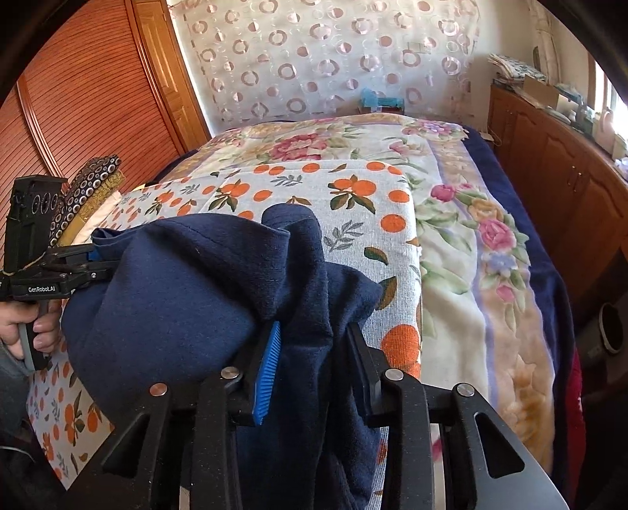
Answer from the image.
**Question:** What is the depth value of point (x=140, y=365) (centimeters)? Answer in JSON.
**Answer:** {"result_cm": 8.7}

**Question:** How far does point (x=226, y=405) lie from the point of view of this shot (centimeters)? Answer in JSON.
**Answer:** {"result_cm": 6.0}

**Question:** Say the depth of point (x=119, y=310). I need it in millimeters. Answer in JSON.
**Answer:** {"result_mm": 98}

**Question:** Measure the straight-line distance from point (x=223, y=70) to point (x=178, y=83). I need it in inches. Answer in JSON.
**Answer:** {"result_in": 16.5}

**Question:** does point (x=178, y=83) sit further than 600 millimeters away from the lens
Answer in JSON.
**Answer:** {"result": true}

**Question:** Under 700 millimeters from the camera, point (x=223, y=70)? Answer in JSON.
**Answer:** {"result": false}

